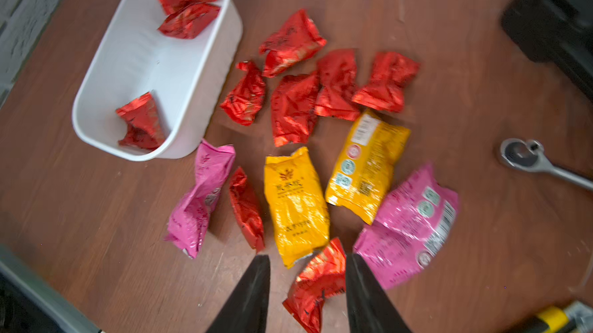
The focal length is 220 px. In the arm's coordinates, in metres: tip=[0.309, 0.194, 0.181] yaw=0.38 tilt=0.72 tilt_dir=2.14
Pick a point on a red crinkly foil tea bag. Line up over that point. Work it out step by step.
Red crinkly foil tea bag: pixel (320, 282)
Where the gripper would land: (335, 227)
Offset right in the picture ≈ -0.013 m
Offset up in the picture ≈ -0.046 m
Picture right, in the arm's axes = (cos(yaw), sin(yaw)) = (cos(0.38), sin(0.38)) = (0.929, 0.371)
Picture up, in the arm's axes = (-sin(yaw), cos(yaw)) = (-0.371, 0.929)
Move = offset right * picture right + offset up * picture up = -0.013 * (0.929, 0.371) + (-0.046) * (-0.371, 0.929) = (0.005, -0.048) m
New position = tip + move = (0.309, 0.194) + (0.005, -0.048) = (0.314, 0.146) m
Distance to move = sqrt(0.005^2 + (-0.048)^2) = 0.048 m
Lined up already (within 0.02 m)? 0.048 >= 0.02, so no
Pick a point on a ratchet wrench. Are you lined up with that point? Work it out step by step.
Ratchet wrench: pixel (522, 155)
Where the gripper would land: (335, 227)
Offset right in the picture ≈ 0.187 m
Offset up in the picture ≈ 0.071 m
Picture right, in the arm's axes = (cos(yaw), sin(yaw)) = (cos(0.38), sin(0.38)) = (0.929, 0.371)
Picture up, in the arm's axes = (-sin(yaw), cos(yaw)) = (-0.371, 0.929)
Move = offset right * picture right + offset up * picture up = 0.187 * (0.929, 0.371) + 0.071 * (-0.371, 0.929) = (0.147, 0.135) m
New position = tip + move = (0.309, 0.194) + (0.147, 0.135) = (0.456, 0.329) m
Distance to move = sqrt(0.147^2 + 0.135^2) = 0.200 m
Lined up (within 0.02 m)? 0.200 >= 0.02, so no
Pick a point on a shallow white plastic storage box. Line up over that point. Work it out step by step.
Shallow white plastic storage box: pixel (141, 62)
Where the gripper would land: (335, 227)
Offset right in the picture ≈ -0.292 m
Offset up in the picture ≈ 0.216 m
Picture right, in the arm's axes = (cos(yaw), sin(yaw)) = (cos(0.38), sin(0.38)) = (0.929, 0.371)
Picture up, in the arm's axes = (-sin(yaw), cos(yaw)) = (-0.371, 0.929)
Move = offset right * picture right + offset up * picture up = -0.292 * (0.929, 0.371) + 0.216 * (-0.371, 0.929) = (-0.351, 0.092) m
New position = tip + move = (0.309, 0.194) + (-0.351, 0.092) = (-0.042, 0.286) m
Distance to move = sqrt((-0.351)^2 + 0.092^2) = 0.363 m
Lined up already (within 0.02 m)? 0.363 >= 0.02, so no
